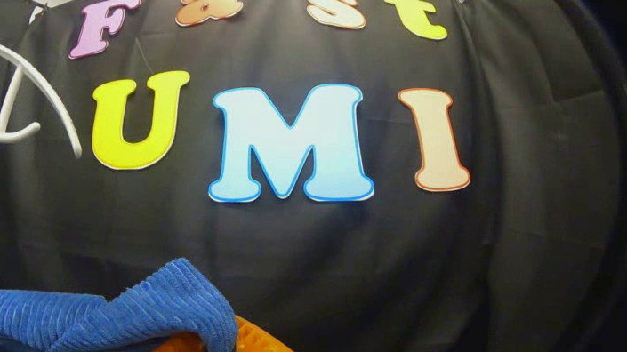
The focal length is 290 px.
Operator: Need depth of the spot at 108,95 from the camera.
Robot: 67.3 cm
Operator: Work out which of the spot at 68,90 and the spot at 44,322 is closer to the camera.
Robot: the spot at 44,322
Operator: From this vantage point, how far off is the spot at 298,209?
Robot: 59.3 cm
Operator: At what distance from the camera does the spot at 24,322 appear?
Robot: 6.5 cm
